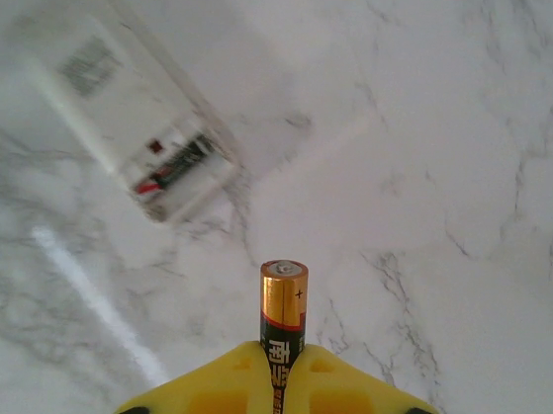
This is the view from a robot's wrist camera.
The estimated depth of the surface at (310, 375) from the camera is 7.4 centimetres.
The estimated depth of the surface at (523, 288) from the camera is 19.7 centimetres.
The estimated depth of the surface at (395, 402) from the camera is 6.4 centimetres.
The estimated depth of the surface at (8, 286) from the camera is 19.9 centimetres.
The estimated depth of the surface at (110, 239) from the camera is 20.0 centimetres.
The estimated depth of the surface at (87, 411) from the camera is 19.5 centimetres.
